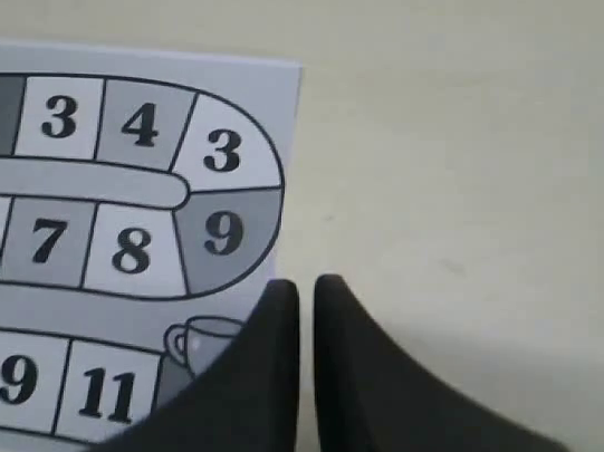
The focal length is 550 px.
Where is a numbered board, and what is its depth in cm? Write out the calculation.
Pixel: (107, 181)
Edge pixels: (88, 442), (114, 49)
Size in pixels = √((114 - 88)² + (442 - 49)²) = 394 px
Actual size ≈ 19.8 cm
Depth = focal length · actual size / size in pixels = 550 · 19.8 / 394 = 27.6 cm
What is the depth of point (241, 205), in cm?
27.3
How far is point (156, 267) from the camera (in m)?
0.272
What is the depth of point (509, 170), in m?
0.260
